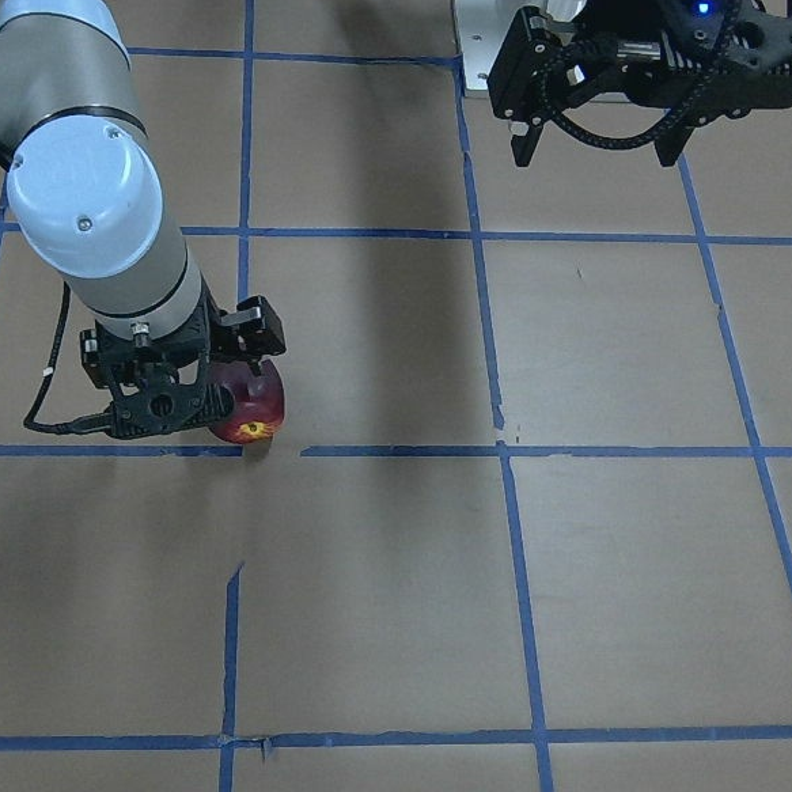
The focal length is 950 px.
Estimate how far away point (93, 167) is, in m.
0.49
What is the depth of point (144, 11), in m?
1.12
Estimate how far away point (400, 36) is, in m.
1.11
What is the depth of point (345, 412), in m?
0.88
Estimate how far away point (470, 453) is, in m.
0.86
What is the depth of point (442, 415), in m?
0.88
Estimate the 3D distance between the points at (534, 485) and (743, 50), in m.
0.52
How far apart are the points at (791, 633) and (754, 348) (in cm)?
27.3
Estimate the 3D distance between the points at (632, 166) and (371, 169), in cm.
28.7
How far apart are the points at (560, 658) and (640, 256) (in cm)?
42.1
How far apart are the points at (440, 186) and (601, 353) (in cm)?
24.4
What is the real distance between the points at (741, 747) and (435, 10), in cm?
83.6
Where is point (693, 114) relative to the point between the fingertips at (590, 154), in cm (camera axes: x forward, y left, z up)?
-4.3, -4.7, 1.6
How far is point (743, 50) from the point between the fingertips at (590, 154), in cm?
18.1
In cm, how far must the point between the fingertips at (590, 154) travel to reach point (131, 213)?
28.7
